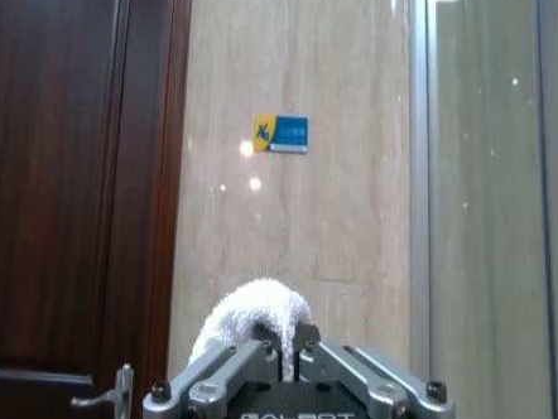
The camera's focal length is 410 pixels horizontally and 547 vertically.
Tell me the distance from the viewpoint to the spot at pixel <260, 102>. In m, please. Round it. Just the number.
0.91
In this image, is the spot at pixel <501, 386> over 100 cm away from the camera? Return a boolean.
false
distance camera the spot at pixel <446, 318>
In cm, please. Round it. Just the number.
81
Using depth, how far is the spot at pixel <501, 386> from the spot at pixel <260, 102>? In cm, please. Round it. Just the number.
62
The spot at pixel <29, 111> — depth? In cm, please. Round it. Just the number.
100
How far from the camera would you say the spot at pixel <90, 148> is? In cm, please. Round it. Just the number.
99
